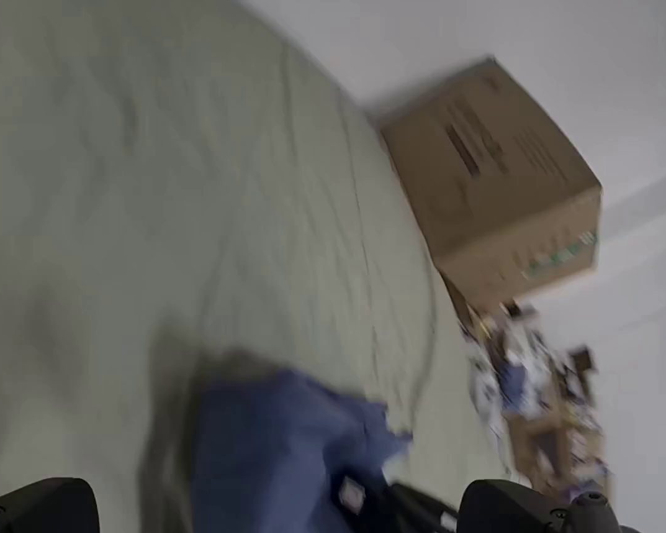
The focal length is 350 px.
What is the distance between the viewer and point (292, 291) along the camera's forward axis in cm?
30.3

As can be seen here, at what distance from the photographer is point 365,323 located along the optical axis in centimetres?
39.7

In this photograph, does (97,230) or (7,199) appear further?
(97,230)

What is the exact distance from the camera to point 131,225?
0.19m

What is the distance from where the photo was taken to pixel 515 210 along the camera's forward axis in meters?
0.83

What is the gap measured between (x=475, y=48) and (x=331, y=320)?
1113 millimetres

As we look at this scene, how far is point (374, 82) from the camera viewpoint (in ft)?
3.53

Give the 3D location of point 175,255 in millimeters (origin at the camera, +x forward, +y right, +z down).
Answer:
(211, -100, -9)

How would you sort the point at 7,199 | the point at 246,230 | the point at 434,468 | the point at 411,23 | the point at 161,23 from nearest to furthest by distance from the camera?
the point at 7,199, the point at 246,230, the point at 161,23, the point at 434,468, the point at 411,23

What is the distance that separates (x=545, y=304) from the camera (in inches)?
105.53

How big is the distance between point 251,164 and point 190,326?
0.20m

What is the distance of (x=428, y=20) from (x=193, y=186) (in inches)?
39.94

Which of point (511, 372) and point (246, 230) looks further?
point (511, 372)

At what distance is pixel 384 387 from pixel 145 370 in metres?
0.28

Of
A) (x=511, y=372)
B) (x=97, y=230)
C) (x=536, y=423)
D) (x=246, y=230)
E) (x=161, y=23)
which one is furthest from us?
(x=536, y=423)

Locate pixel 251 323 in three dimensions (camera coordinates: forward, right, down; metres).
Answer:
(0.243, -0.058, 0.040)

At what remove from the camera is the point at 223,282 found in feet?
0.78

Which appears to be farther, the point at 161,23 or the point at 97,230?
the point at 161,23

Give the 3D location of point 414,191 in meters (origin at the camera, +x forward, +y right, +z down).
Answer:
(1.030, 0.243, -0.226)

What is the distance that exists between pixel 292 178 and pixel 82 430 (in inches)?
13.18

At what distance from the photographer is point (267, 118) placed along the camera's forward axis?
1.382 ft

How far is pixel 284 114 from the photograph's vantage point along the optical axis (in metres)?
0.47

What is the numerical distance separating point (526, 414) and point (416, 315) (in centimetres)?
125.2
